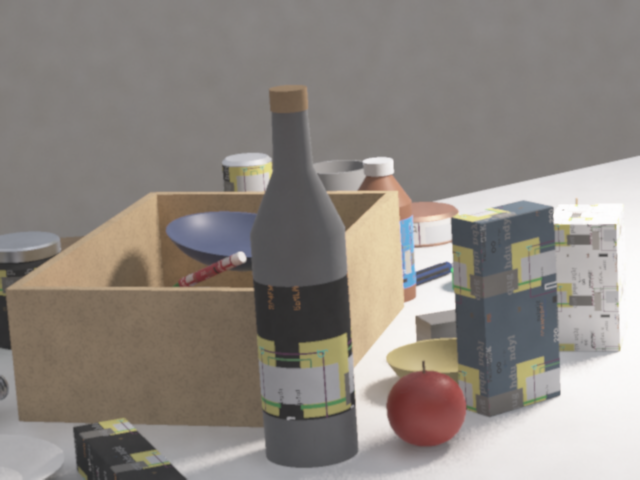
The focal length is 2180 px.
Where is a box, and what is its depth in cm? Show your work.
Pixel: (506, 306)
Edge pixels: (501, 205), (511, 410)
Size in the image = √((511 − 501)² + (410 − 205)²) = 205 px
Real size ≈ 17.4 cm
Depth = focal length × real size ÷ size in the image = 2180 × 17.4 ÷ 205 = 185.0 cm
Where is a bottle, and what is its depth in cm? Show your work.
Pixel: (302, 302)
Edge pixels: (287, 85), (312, 467)
Size in the image = √((312 − 287)² + (467 − 85)²) = 383 px
Real size ≈ 30.5 cm
Depth = focal length × real size ÷ size in the image = 2180 × 30.5 ÷ 383 = 173.6 cm
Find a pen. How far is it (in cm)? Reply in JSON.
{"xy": [211, 270], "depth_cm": 200.5}
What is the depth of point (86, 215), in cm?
544.8
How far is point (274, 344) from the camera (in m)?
1.729
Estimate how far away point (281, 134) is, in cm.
170.7
